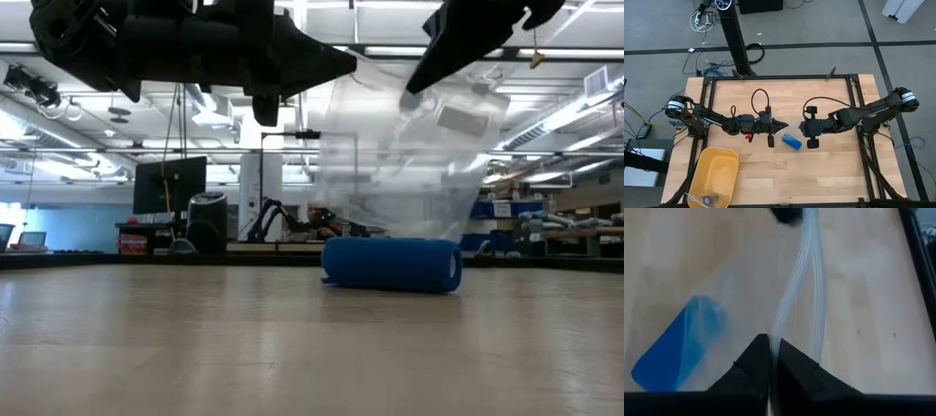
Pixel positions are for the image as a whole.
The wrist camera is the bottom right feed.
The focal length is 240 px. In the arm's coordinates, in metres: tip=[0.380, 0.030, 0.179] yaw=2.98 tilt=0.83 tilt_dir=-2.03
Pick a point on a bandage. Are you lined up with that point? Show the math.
Bandage: at (679, 353)
Where the gripper would land, going straight down: (705, 382)
Gap right in the image ≈ -0.032 m
Gap up in the image ≈ 0.025 m
Image right, in the arm's axes = (cos(yaw), sin(yaw)) = (cos(2.98), sin(2.98)) = (-0.987, 0.161)
Image up, in the arm's axes = (-sin(yaw), cos(yaw)) = (-0.161, -0.987)
Move = gap right · image right + gap up · image up = -0.032 · (-0.987, 0.161) + 0.025 · (-0.161, -0.987) = (0.028, -0.030) m
Goal = tip + move = (0.380, 0.030) + (0.028, -0.030) = (0.408, 0.000) m
Distance to move = √(0.028² + (-0.030)²) = 0.041 m
Lined up (within 0.02 m)? 0.041 ≥ 0.02, so no
